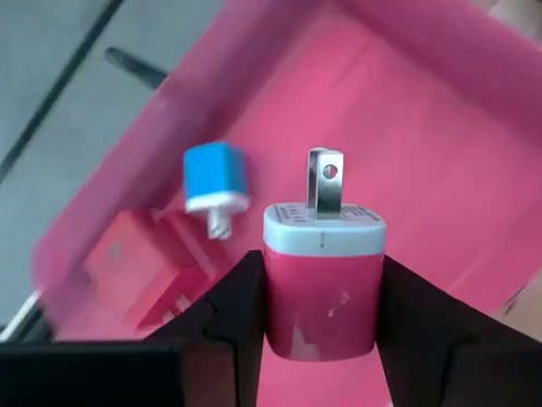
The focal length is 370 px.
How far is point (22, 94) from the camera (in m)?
1.520
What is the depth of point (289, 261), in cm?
8.1
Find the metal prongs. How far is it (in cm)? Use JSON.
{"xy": [325, 180], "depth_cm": 8.9}
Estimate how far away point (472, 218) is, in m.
0.197
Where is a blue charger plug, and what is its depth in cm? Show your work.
Location: (213, 180)
Edge pixels: (216, 143), (216, 239)
Size in the image = 239 - 143 = 96 px
Actual size ~ 6.0 cm
Distance = focal length * actual size / size in the image = 370 * 6.0 / 96 = 23.1 cm
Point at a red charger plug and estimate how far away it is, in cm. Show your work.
Location: (324, 287)
Edge pixels: (324, 149), (324, 361)
Size in the image = 361 - 149 = 212 px
Actual size ~ 5.0 cm
Distance = focal length * actual size / size in the image = 370 * 5.0 / 212 = 8.7 cm
